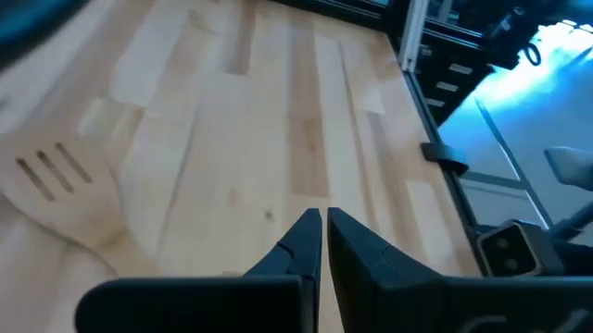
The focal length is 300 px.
Operator: How far is the spot at pixel <111, 100> to the spot at pixel <69, 294> in mm? Answer in JSON.
Robot: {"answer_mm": 172}
Operator: The spot at pixel <328, 126> from the spot at pixel <471, 152>, distance in mm? Answer in JSON.
Robot: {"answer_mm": 1910}
Operator: Give an estimate of the distance between the spot at pixel <363, 229> and the spot at pixel <89, 237>. (in mm) Answer in JSON.
Robot: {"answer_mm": 192}
